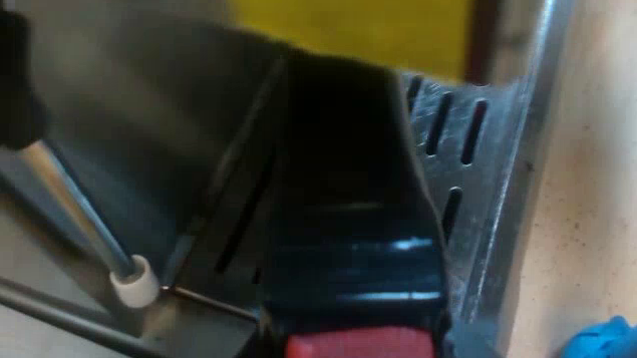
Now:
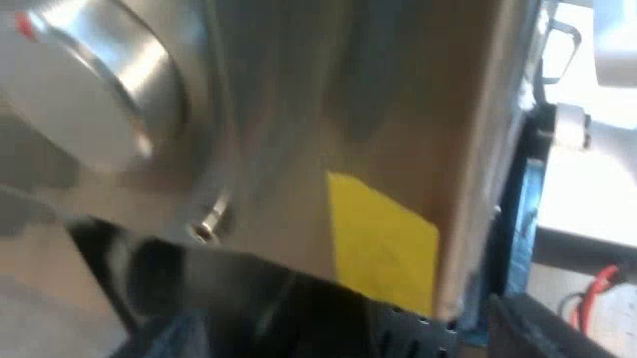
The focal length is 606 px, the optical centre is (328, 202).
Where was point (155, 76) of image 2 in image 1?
out of view
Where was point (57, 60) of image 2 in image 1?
out of view
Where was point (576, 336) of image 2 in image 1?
on the gripper
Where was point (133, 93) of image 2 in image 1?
out of view
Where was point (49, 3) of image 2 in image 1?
out of view
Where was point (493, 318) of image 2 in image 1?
on the gripper
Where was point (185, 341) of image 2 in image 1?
on the gripper
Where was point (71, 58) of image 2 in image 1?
out of view
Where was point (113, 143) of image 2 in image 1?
out of view
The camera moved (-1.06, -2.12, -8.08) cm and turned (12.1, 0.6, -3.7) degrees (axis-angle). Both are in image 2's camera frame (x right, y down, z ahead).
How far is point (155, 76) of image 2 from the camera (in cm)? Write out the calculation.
In image 1: out of view, so can't triangulate
Depth ≈ 11.9 cm
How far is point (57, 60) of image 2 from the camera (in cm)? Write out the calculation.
In image 1: out of view, so can't triangulate
Depth ≈ 11.4 cm
